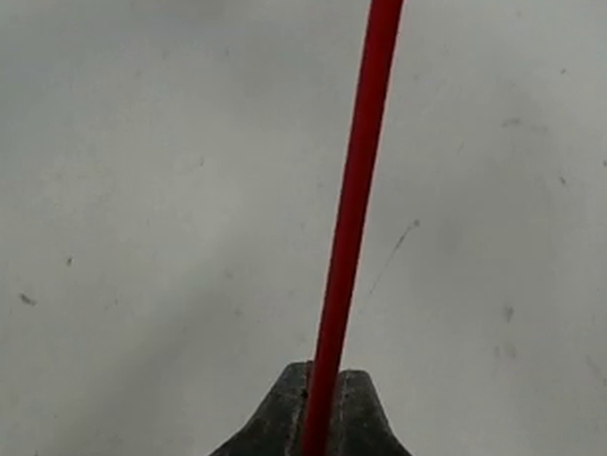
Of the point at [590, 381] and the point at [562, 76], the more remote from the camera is the point at [562, 76].
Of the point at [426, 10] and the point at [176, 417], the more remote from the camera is the point at [426, 10].
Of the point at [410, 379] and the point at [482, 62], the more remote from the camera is the point at [482, 62].
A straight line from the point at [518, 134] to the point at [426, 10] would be 3 inches long.
